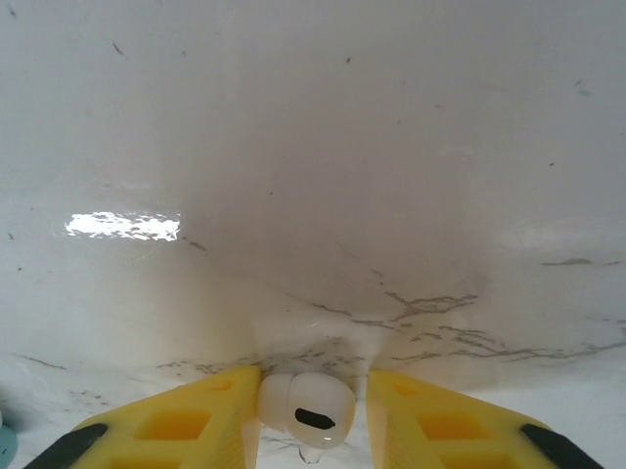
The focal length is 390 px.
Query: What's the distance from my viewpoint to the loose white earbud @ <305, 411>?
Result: Approximately 8.0 centimetres
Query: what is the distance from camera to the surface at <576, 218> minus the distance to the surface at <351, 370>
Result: Approximately -2.3 centimetres
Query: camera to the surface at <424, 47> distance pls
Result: Approximately 5.3 centimetres
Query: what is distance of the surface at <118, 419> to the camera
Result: Approximately 6.5 centimetres
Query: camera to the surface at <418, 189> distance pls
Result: Approximately 6.5 centimetres
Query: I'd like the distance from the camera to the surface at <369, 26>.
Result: Approximately 5.2 centimetres
